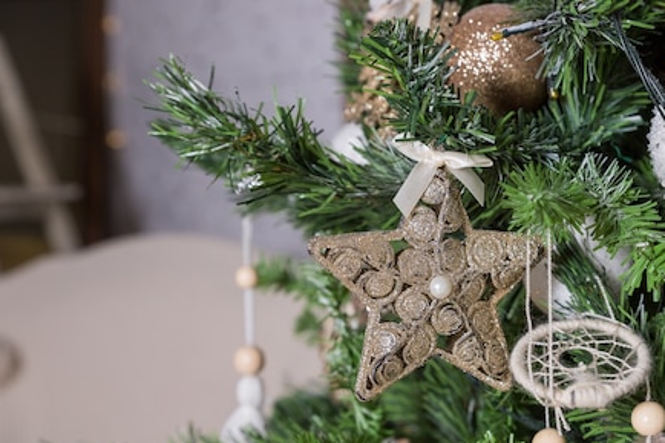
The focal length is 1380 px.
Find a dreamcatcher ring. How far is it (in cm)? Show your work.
Location: (581, 362)
Opposite edges: (511, 365), (651, 359)
Size in the image = √((651 − 511)² + (365 − 359)²) = 140 px
Real size ≈ 7.1 cm
Distance from the camera = focal length × real size ÷ size in the image = 1380 × 7.1 ÷ 140 = 70.0 cm
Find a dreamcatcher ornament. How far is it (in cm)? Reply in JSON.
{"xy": [599, 383], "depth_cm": 66.2}
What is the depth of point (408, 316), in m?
0.703
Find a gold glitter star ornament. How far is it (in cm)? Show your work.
Location: (429, 288)
Opposite edges: (356, 393), (475, 230)
Size in the image = √((475 − 356)² + (393 − 230)²) = 202 px
Real size ≈ 10.3 cm
Distance from the camera = focal length × real size ÷ size in the image = 1380 × 10.3 ÷ 202 = 70.4 cm
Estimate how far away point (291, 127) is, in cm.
71.2
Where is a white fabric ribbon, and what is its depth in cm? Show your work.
Location: (431, 169)
Opposite edges: (406, 177), (491, 166)
Size in the image = √((491 − 406)² + (177 − 166)²) = 86 px
Real size ≈ 4.3 cm
Distance from the camera = focal length × real size ÷ size in the image = 1380 × 4.3 ÷ 86 = 69.0 cm
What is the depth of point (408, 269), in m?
0.706
